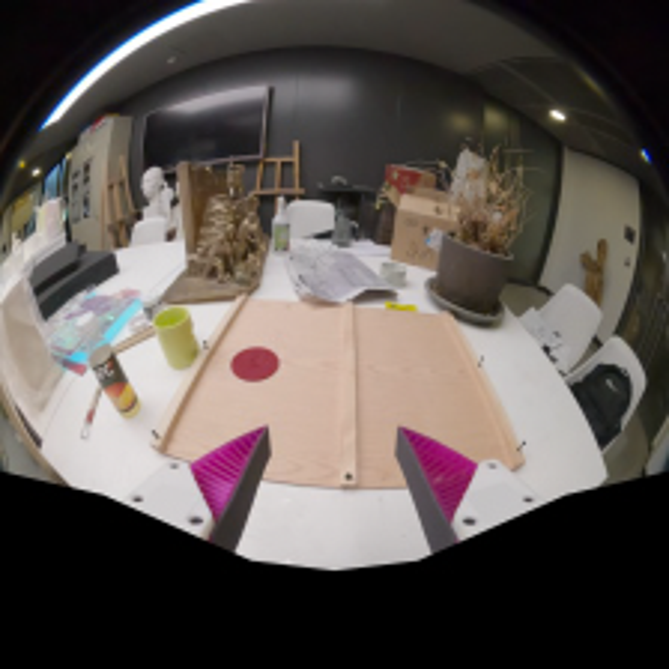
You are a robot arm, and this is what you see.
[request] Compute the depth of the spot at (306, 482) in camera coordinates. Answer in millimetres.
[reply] 292 mm
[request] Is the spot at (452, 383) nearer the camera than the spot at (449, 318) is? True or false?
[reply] true
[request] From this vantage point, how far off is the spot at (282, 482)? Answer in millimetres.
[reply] 289 mm
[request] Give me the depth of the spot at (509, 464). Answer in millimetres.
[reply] 302 mm
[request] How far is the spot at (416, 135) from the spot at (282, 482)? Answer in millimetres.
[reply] 2860 mm
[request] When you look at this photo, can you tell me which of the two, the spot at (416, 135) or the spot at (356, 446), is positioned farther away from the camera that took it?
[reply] the spot at (416, 135)
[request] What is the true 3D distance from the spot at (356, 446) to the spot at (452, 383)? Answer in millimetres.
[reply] 233 mm
